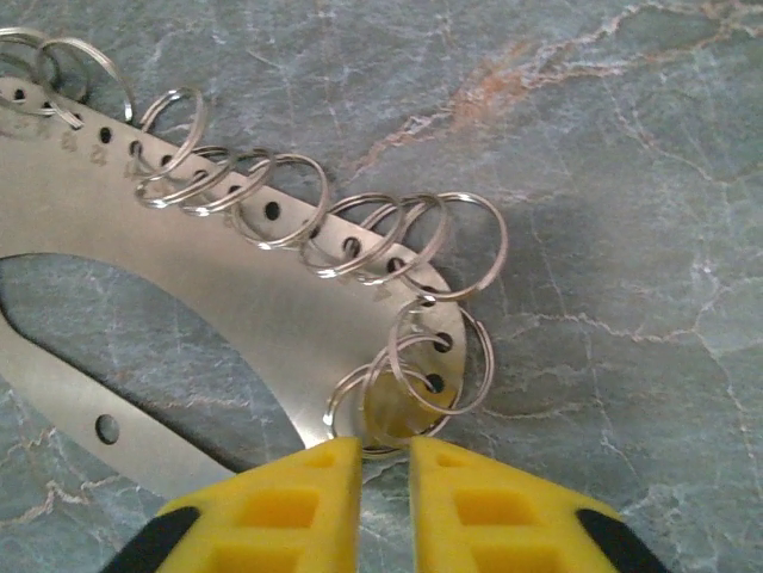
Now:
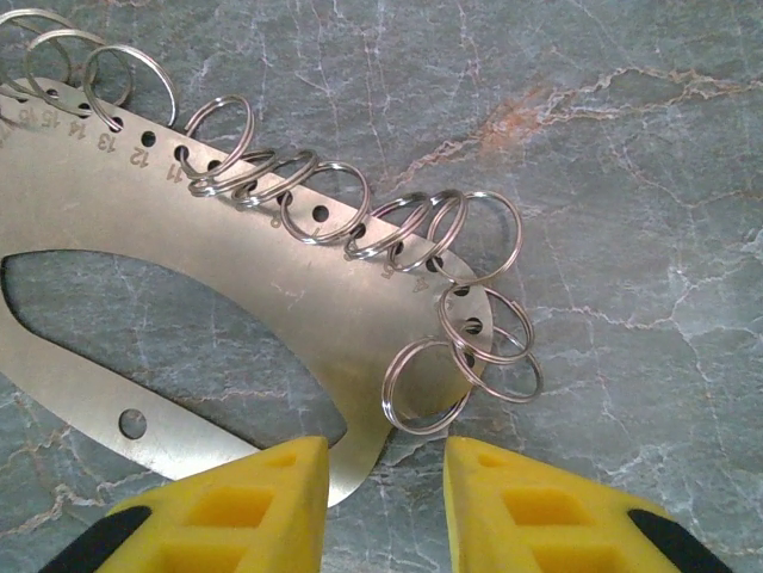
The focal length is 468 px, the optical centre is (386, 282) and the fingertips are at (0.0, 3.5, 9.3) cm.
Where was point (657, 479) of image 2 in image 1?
[670, 526]
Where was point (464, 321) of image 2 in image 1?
[433, 336]
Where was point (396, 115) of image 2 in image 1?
[355, 89]
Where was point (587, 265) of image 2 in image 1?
[583, 263]
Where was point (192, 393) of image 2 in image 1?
[160, 398]
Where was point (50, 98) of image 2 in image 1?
[15, 104]
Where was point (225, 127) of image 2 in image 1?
[179, 115]
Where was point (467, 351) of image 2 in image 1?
[436, 371]
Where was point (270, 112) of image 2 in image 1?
[222, 96]
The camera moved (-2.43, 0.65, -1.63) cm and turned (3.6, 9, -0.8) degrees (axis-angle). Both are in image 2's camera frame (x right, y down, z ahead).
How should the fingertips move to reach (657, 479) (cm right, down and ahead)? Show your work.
Same point in image 1: (670, 526)
Lens distortion: small
Corrected for the turn = (670, 526) rotated by (-3.6, -9, 0.8) degrees = (582, 547)
Disparity in x = 582 − 657 = -75 px
Pixels from centre = 582 − 386 = 196 px
Depth = (focal length × move right − pixels from centre × move ahead) / disparity = (468 × (-2.43) − 196 × (-1.63)) / (-75) = (-1137.24 − (-319.48)) / (-75) = -817.76 / (-75) = 10.9 cm
Right of the camera = (x − centre x) × depth / focal length = (657 − 386) × 10.9 / 468 = 6.3 cm
Down from the camera = (y − centre y) × depth / focal length = (479 − 282) × 10.9 / 468 = 4.6 cm
From the fingertips = (right, down, depth) − fingertips = (6.3, 4.6, 10.9) − (0.0, 3.5, 9.3) = (6.3, 1.1, 1.6) cm
Between the fingers? no
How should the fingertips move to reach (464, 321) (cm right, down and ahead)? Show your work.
Same point in image 1: (433, 336)
Lens distortion: small
Corrected for the turn = (433, 336) rotated by (-3.6, -9, 0.8) degrees = (358, 366)
Disparity in x = 358 − 464 = -106 px
Pixels from centre = 358 − 386 = -28 px
Depth = (focal length × move right − pixels from centre × move ahead) / disparity = (468 × (-2.43) − (-28) × (-1.63)) / (-106) = (-1137.24 − 45.64) / (-106) = -1182.88 / (-106) = 11.2 cm
Right of the camera = (x − centre x) × depth / focal length = (464 − 386) × 11.2 / 468 = 1.9 cm
Down from the camera = (y − centre y) × depth / focal length = (321 − 282) × 11.2 / 468 = 0.9 cm
From the fingertips = (right, down, depth) − fingertips = (1.9, 0.9, 11.2) − (0.0, 3.5, 9.3) = (1.9, -2.6, 1.9) cm
Between the fingers? no
